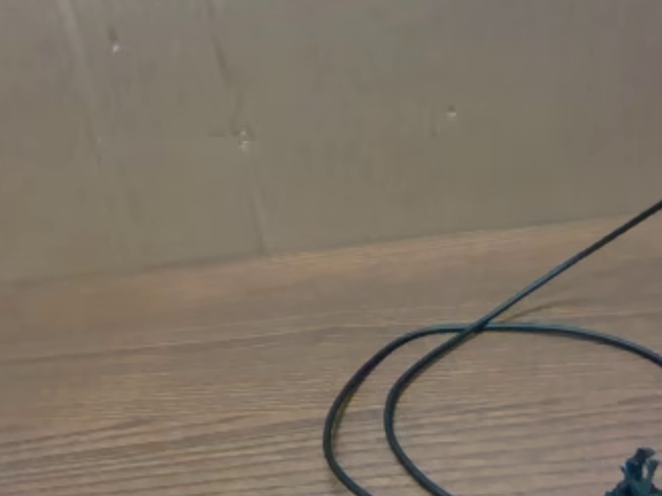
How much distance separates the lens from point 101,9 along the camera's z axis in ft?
1.941

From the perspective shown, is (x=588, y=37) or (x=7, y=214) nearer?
(x=588, y=37)

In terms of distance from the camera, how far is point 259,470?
1.226 feet

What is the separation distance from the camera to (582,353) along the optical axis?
0.428 metres

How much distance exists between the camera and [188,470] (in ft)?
1.256

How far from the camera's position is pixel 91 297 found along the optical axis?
64.0cm

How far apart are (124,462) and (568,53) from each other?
471 mm

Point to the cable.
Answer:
(584, 333)

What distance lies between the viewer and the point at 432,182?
618mm

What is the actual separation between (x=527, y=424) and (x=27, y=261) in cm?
56.2

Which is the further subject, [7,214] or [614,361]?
[7,214]

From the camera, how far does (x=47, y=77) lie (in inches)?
24.48

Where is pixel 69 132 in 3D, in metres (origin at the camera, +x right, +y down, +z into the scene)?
(-0.261, -0.116, 0.641)

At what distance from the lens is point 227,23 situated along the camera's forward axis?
22.99 inches

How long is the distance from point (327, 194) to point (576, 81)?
237 mm

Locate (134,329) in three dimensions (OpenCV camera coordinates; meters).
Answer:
(-0.173, 0.072, 0.563)

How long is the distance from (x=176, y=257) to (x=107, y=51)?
212mm

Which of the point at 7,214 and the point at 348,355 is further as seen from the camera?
the point at 7,214
